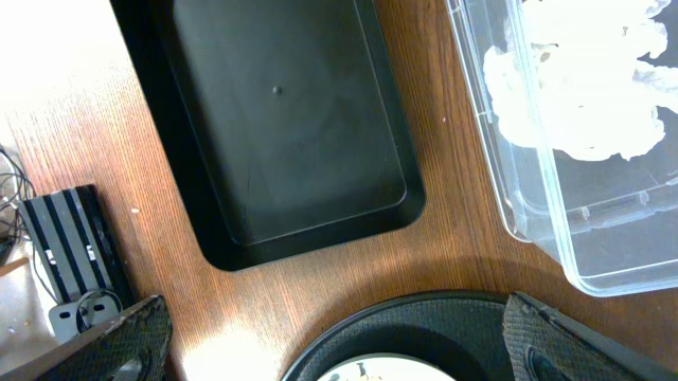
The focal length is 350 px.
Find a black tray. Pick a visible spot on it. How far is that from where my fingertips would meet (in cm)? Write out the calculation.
Where the fingertips would meet: at (336, 312), depth ≈ 9.5 cm
Black tray: at (265, 74), depth ≈ 29.5 cm
Ahead = object depth - fingertip depth = 29.5 - 9.5 = 20.0 cm
Right of the fingertips ≈ -6.3 cm
Down from the fingertips ≈ -13.4 cm
Straight-line distance = √(ahead² + right² + down²) = √(20.0² + (-6.3)² + (-13.4)²) = 24.9 cm
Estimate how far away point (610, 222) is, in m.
0.29
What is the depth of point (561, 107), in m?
0.25
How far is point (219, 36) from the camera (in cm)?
29.3
